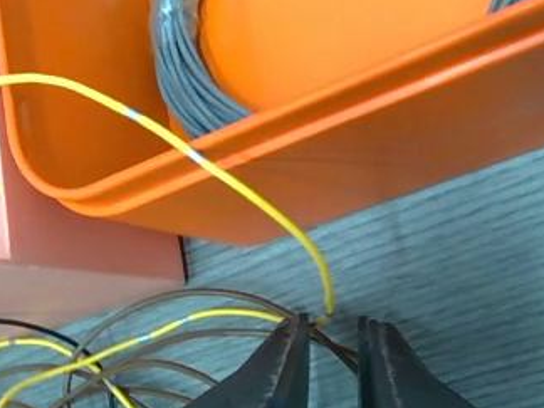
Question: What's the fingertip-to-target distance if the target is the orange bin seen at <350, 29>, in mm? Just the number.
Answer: 79

